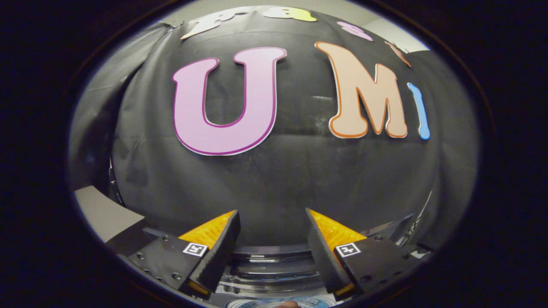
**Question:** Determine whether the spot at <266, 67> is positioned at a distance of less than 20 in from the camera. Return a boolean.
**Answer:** true

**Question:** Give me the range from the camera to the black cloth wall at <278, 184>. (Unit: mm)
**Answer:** 287

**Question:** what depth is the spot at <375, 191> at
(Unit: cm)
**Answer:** 30.0

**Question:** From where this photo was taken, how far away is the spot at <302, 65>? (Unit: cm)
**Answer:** 24.4

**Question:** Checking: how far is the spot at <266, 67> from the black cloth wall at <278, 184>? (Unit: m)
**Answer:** 0.293

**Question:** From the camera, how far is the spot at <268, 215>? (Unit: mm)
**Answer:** 298

